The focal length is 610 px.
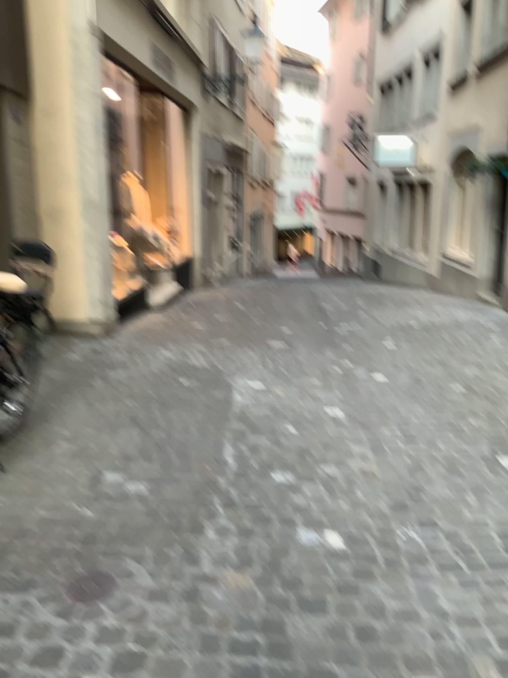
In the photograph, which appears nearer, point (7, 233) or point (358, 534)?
point (358, 534)

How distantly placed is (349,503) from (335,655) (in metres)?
1.00

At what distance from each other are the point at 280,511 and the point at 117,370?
7.98ft

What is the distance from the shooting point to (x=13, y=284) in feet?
10.2

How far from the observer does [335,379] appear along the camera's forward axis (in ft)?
16.0

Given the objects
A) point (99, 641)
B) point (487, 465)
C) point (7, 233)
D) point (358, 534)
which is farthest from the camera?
point (7, 233)

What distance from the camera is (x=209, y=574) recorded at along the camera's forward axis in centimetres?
226

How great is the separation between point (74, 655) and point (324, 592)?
2.85 feet

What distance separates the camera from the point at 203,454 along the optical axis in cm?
332

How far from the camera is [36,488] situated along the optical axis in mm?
2864

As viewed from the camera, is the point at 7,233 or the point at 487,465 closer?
the point at 487,465

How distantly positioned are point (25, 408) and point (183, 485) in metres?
1.29

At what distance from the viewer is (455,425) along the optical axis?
386 centimetres

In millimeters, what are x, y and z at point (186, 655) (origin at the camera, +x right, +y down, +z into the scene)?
(-208, 968, 1868)

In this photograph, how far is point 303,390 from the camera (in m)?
4.55

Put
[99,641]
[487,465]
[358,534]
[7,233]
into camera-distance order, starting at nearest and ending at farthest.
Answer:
[99,641]
[358,534]
[487,465]
[7,233]

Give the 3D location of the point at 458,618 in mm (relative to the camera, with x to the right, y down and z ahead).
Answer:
(699, 952, 2086)

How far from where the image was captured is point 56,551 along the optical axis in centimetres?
238

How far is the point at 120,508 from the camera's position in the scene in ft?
8.88

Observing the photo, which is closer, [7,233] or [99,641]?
[99,641]

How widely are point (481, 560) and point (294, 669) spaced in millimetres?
980

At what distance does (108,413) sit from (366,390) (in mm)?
1897

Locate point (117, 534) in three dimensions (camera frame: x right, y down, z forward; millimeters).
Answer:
(-561, 802, 2507)
